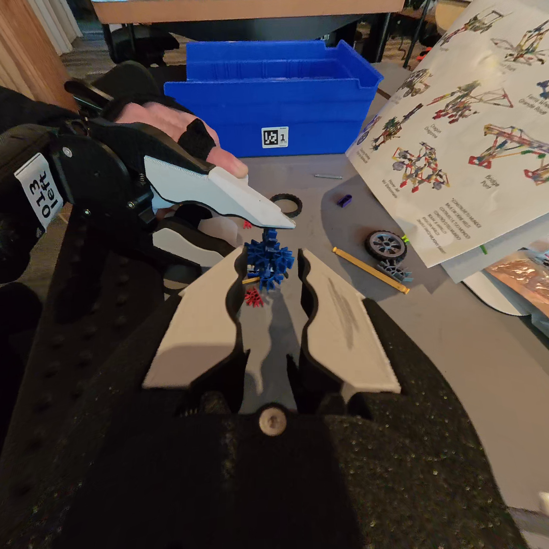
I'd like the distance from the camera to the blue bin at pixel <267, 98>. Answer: 30.4 cm
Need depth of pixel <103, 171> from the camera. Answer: 14.8 cm
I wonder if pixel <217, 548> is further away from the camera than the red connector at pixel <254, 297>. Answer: no
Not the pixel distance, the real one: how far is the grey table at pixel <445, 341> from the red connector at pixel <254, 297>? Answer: 17.6 cm
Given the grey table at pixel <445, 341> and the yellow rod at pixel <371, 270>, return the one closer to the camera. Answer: the grey table
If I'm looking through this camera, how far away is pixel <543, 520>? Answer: 13.3 cm
